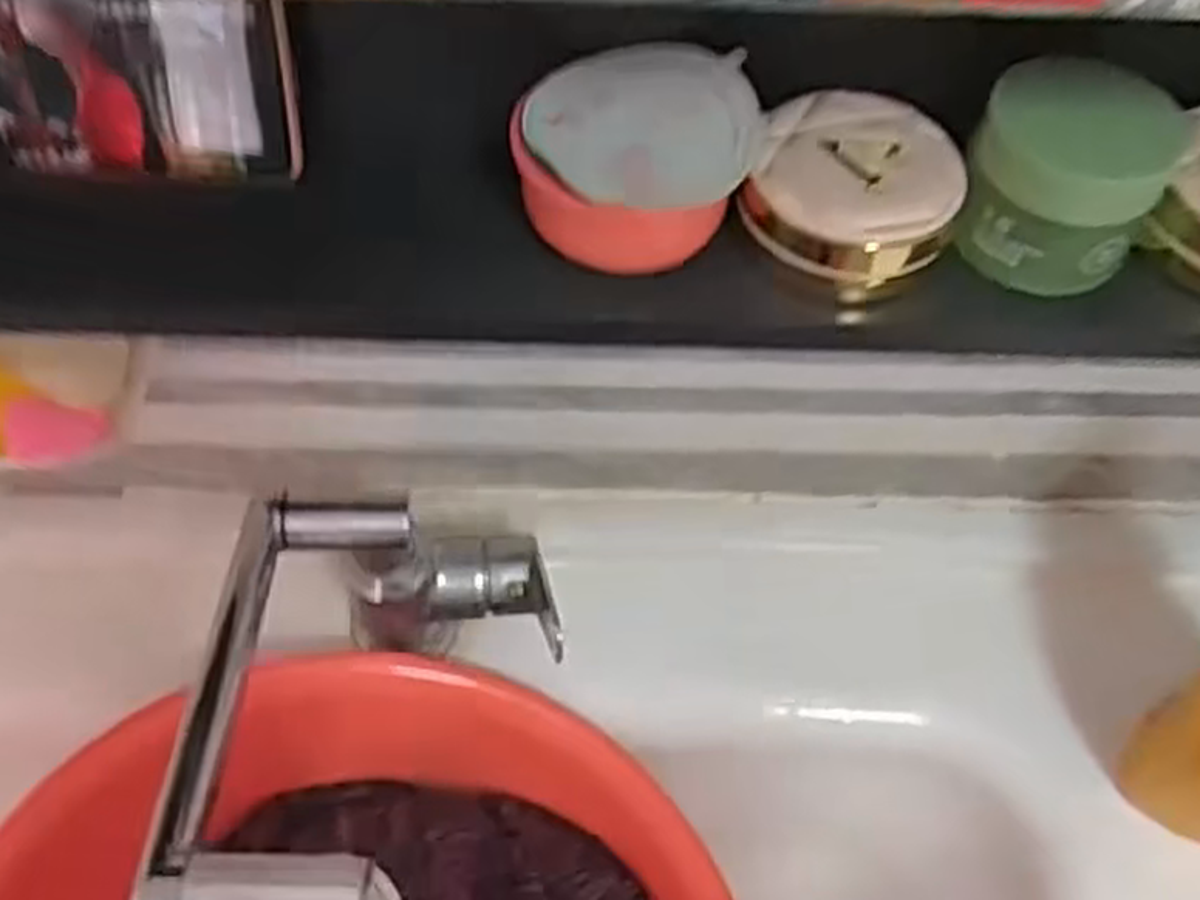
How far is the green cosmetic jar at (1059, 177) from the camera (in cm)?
40.1
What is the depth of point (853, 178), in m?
0.399
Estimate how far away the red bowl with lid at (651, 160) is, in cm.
40.2
